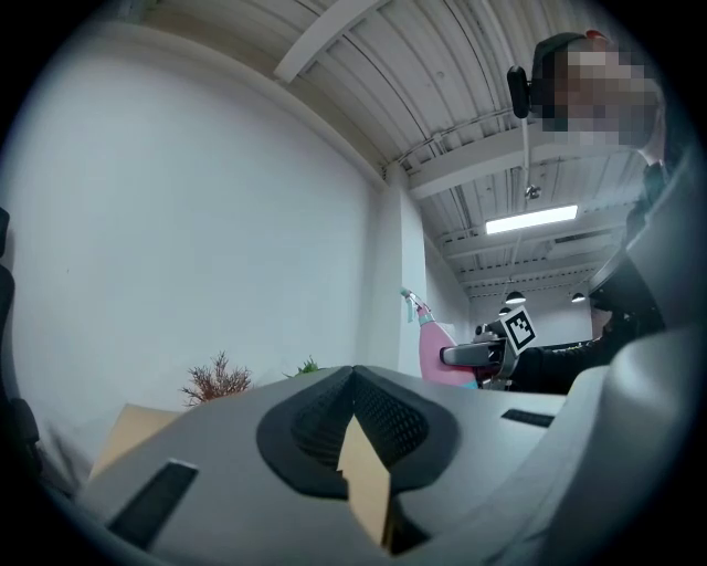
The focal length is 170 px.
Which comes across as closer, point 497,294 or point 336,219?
point 336,219

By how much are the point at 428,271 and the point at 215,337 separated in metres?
3.511

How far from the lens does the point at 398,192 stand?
2135mm

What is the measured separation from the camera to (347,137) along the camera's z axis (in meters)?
1.657

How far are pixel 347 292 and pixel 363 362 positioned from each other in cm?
81.1

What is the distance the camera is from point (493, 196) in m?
2.540

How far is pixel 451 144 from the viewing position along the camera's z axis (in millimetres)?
1862

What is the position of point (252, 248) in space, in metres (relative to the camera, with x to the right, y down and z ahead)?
(-0.706, -0.236, 1.020)

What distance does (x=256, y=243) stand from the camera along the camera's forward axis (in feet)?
3.432

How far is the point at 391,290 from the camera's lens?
73.54 inches

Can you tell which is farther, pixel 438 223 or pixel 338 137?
pixel 438 223

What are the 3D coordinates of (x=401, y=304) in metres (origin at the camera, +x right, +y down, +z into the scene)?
(0.492, 0.236, 1.754)

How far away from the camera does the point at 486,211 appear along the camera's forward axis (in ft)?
9.701

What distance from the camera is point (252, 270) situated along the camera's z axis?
101.1 centimetres

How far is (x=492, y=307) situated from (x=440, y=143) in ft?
19.079

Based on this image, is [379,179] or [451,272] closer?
[379,179]

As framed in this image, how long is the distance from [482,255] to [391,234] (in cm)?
395.2
